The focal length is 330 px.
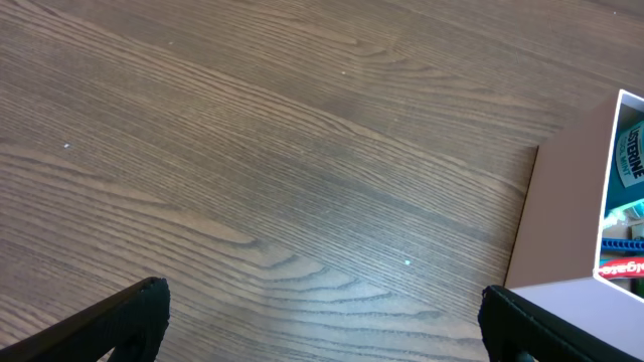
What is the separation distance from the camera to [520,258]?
0.302m

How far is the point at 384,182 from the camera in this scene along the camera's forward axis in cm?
34.5

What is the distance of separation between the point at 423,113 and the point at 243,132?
21.0 cm

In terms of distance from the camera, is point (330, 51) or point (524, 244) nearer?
point (524, 244)

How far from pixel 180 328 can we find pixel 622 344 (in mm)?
367

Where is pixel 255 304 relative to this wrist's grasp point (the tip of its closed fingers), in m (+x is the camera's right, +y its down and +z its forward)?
(-0.059, 0.073, 0.190)

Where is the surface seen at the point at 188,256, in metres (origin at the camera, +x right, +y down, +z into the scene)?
(-0.122, 0.068, 0.295)

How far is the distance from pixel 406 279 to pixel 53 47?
1.514ft

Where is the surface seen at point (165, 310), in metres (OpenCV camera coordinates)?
(-0.046, 0.038, 0.095)

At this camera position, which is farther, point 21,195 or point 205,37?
point 205,37

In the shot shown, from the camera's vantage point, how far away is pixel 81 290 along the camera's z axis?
0.275 meters

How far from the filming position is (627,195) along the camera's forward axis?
28.4 centimetres

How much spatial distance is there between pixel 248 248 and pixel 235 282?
0.031m

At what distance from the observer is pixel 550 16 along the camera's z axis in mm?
482

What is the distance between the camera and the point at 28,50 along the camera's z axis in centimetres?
36.4

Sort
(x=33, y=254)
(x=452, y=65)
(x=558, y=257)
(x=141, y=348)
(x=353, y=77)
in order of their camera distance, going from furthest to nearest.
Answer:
1. (x=452, y=65)
2. (x=353, y=77)
3. (x=33, y=254)
4. (x=558, y=257)
5. (x=141, y=348)

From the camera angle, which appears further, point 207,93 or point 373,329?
point 207,93

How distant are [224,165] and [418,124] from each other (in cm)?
22.1

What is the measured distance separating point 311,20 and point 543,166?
1.074 ft

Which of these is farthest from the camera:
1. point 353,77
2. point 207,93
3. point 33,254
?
point 353,77

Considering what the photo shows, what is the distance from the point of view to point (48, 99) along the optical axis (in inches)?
13.50

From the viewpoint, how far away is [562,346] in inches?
2.51

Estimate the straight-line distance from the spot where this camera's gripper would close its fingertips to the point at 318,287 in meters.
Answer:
0.211

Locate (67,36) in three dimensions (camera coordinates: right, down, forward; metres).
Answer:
(-0.298, -0.170, 0.377)

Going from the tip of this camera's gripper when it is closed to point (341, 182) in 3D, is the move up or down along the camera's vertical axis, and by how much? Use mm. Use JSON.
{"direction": "up", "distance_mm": 33}

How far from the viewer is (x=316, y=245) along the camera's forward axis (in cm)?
31.1

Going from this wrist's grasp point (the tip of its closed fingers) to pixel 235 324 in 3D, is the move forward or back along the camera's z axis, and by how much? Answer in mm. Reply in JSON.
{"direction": "forward", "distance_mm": 182}
